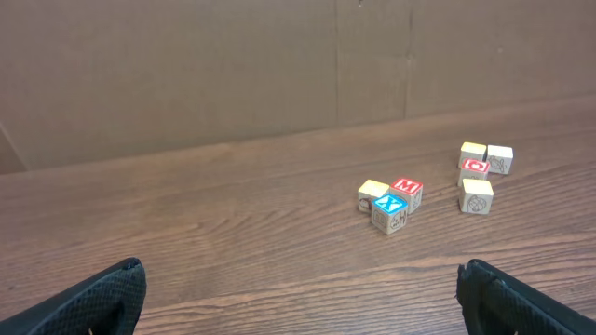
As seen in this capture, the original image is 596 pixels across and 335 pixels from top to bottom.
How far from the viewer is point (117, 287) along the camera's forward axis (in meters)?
0.074

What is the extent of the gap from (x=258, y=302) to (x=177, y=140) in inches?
17.28

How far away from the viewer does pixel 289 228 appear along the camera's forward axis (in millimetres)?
372

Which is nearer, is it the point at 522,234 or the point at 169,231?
the point at 522,234

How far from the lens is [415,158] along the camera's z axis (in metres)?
0.493

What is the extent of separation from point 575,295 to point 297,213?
0.282 meters

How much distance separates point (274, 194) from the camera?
1.438 ft

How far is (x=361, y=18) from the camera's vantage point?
1.792 ft

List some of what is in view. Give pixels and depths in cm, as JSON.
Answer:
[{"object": "cardboard wall", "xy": [279, 64], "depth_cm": 56.9}]

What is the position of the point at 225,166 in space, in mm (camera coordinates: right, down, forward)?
(-129, -4, 531)

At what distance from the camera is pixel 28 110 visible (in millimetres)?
574

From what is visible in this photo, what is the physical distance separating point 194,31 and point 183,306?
1.481 feet

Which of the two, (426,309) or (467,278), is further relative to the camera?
(426,309)

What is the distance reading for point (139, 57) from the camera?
1.781 feet

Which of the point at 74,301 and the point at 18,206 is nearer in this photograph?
the point at 74,301

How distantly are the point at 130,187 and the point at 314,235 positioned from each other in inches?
12.97

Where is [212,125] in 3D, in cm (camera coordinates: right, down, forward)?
(-17.5, -8.8, 61.2)

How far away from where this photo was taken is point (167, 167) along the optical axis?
544 mm
